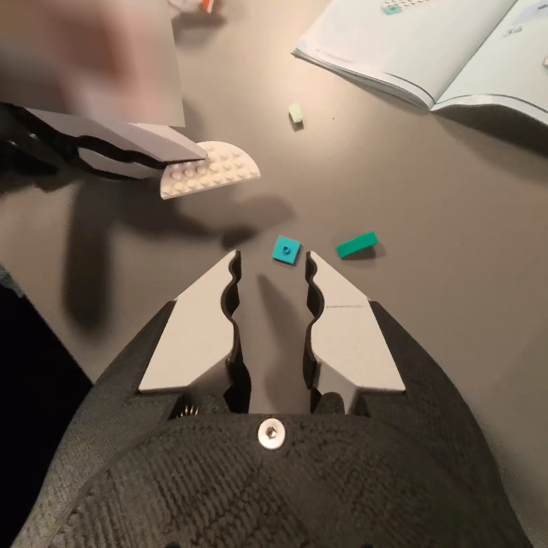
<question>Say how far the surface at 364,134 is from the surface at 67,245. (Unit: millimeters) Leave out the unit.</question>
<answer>267</answer>
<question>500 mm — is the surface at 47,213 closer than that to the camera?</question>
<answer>Yes.</answer>
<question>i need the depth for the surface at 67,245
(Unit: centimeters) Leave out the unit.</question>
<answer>20.6</answer>
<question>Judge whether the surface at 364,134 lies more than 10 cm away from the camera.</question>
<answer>Yes.</answer>
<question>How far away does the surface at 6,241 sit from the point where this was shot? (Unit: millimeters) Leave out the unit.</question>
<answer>221</answer>
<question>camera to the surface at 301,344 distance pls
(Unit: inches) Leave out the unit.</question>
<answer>5.9</answer>
